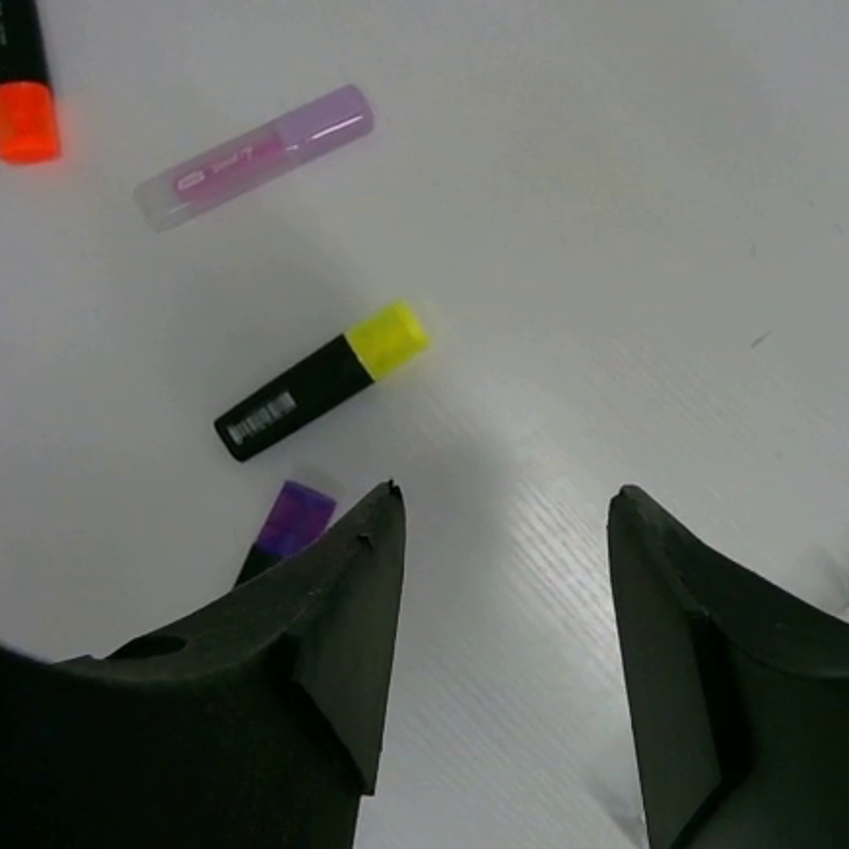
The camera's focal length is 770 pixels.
(1) If some code reports x(the orange highlighter seen at (12, 51)) < x(the pink highlighter seen at (337, 119)) for this photo, which way across the image, right or left, does its x-axis run?
Solution: right
(2) Ignoring the half of the frame that the orange highlighter seen at (12, 51) is missing from, which half remains to look at, right or left?
Solution: left
